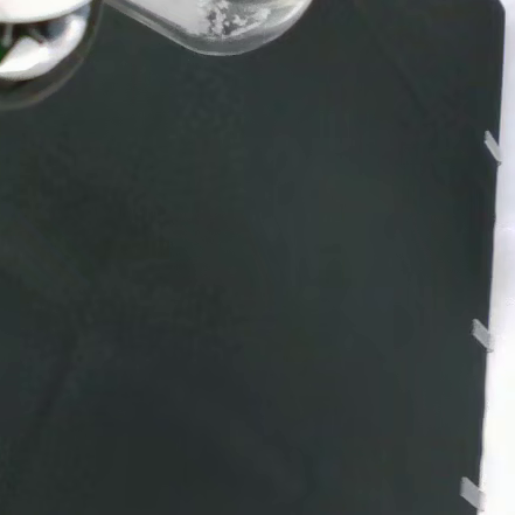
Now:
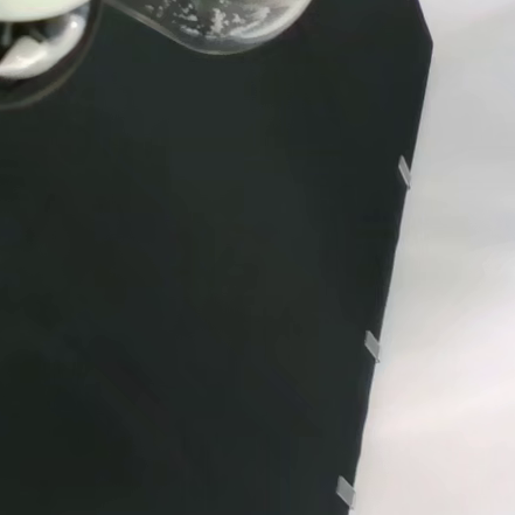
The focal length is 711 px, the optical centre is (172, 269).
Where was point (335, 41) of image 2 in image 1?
[398, 23]
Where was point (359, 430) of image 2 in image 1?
[478, 426]
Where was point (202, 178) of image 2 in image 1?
[272, 180]
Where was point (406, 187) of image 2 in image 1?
[497, 162]
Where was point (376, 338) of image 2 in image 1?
[485, 326]
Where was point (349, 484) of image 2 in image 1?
[475, 484]
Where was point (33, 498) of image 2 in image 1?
out of view
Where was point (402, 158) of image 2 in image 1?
[487, 133]
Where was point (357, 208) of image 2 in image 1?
[446, 192]
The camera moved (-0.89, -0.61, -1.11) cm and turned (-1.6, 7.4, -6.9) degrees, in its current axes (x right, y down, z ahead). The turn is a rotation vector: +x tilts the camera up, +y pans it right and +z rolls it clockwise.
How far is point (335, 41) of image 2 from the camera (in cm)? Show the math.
Same point in image 1: (398, 23)
Lens distortion: small
Without the rotation = (398, 23) rotated by (1.6, -7.4, 6.9) degrees = (330, 32)
Parallax in y = 32 − 41 = -9 px, too small to triangulate
Estimated depth ≈ 75.2 cm
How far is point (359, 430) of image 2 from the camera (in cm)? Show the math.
Same point in image 1: (478, 426)
Lens distortion: small
Without the rotation = (478, 426) rotated by (1.6, -7.4, 6.9) degrees = (355, 427)
Parallax in x = 355 − 359 = -4 px, too small to triangulate
Estimated depth ≈ 76.0 cm
